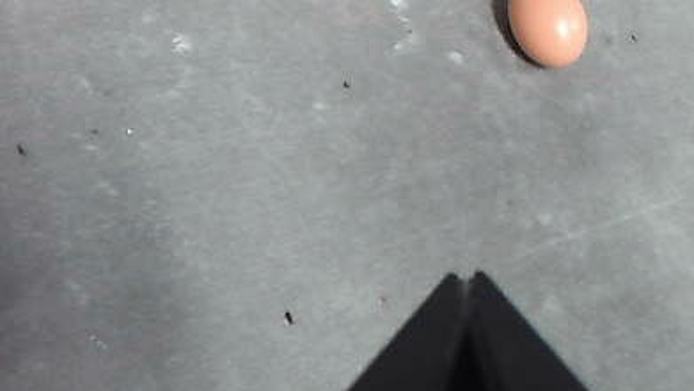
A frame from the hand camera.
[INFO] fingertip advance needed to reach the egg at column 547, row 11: 35 cm
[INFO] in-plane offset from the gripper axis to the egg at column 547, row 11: Right by 5 cm, down by 4 cm
